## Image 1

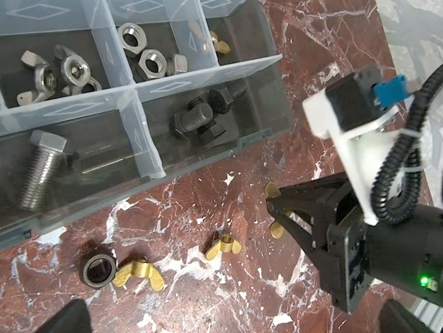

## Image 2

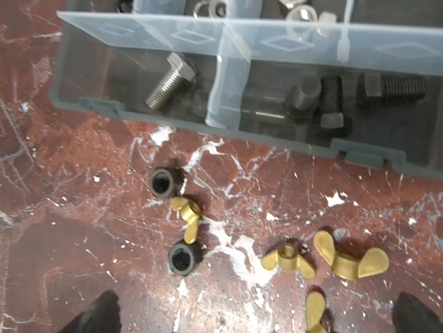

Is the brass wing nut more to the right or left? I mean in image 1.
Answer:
Left.
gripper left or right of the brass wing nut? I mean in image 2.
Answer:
Left.
